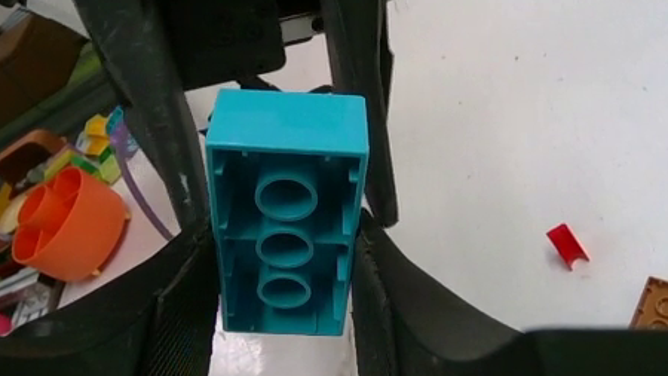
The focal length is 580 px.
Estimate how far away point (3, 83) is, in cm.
357.8
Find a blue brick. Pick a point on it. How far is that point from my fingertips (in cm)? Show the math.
Where the fingertips would meet: at (287, 219), depth ≈ 14.9 cm
Blue brick: at (287, 153), depth ≈ 11.9 cm
Forward = object depth - fingertip depth = 11.9 - 14.9 = -3.0 cm
Right of the fingertips ≈ 0.1 cm
Down from the fingertips ≈ -1.7 cm
Straight-line distance = √(forward² + right² + down²) = √((-3.0)² + 0.1² + (-1.7)²) = 3.4 cm
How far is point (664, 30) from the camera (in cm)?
50.2
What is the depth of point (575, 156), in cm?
48.5
